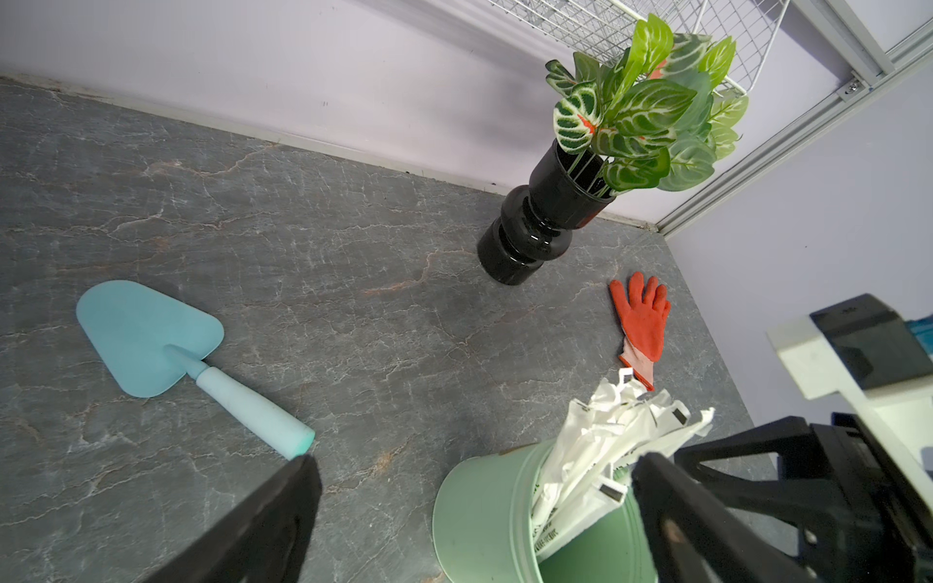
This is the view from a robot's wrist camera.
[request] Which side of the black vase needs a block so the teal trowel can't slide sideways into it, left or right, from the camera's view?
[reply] left
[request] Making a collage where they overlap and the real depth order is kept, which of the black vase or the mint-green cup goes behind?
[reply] the black vase
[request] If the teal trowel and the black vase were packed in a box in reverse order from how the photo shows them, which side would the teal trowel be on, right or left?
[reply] right
